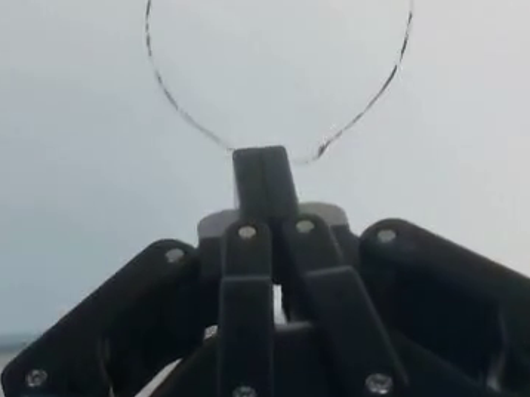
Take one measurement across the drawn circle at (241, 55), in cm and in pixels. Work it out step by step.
Physical size ≈ 13.3 cm
Edges: (148, 55), (403, 55)
Apparent size = 403 - 148 = 255 px
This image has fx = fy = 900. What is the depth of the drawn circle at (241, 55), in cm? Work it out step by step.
Depth = focal length · physical size / apparent size = 900 · 13.3 / 255 = 46.9 cm
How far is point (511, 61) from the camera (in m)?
0.470
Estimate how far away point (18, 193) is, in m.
0.538
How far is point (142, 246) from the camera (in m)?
0.558
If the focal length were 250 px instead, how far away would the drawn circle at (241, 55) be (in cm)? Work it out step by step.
Depth = focal length · physical size / apparent size = 250 · 13.3 / 255 = 13.0 cm
